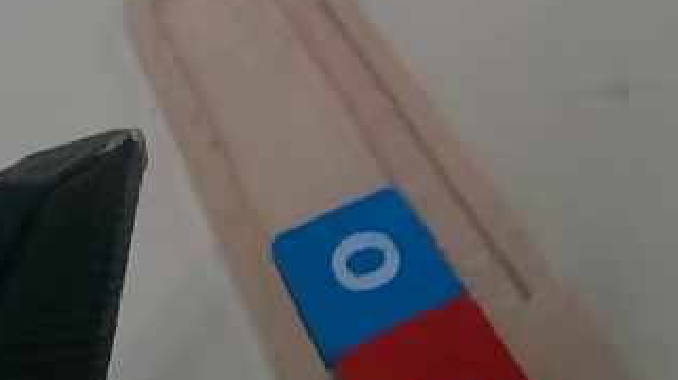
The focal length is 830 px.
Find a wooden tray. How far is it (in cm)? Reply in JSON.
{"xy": [296, 115], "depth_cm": 22.4}
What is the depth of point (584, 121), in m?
0.214
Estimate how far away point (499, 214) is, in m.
0.195
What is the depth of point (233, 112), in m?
0.227
